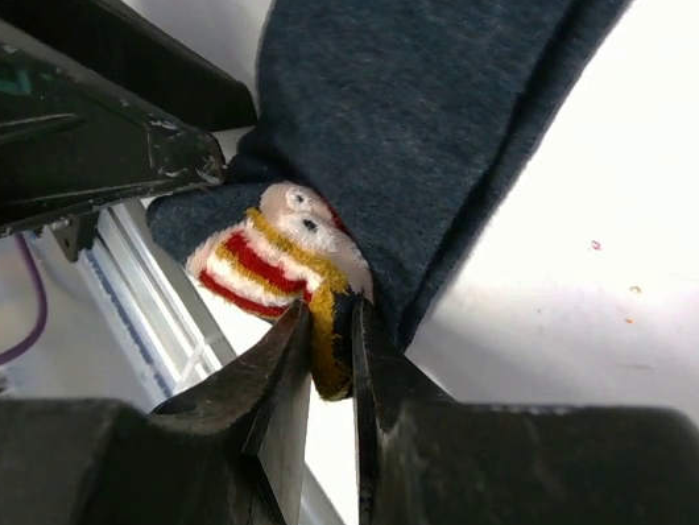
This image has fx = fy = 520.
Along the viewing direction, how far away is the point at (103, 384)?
0.381 m
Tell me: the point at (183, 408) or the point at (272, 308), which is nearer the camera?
the point at (183, 408)
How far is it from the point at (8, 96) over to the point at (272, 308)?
0.083 m
